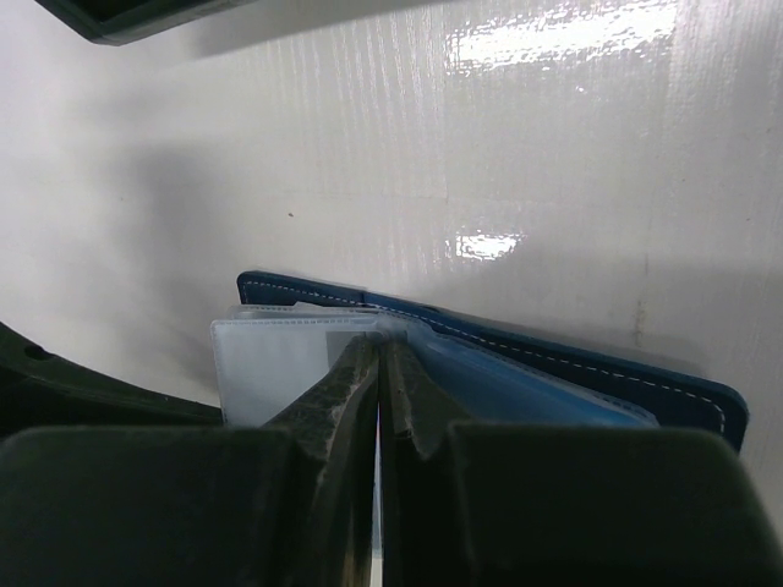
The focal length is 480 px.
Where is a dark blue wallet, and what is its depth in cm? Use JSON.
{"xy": [683, 400], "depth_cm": 10.4}
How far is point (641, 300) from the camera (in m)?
0.11
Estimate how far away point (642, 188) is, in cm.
9.9
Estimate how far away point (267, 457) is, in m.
0.03
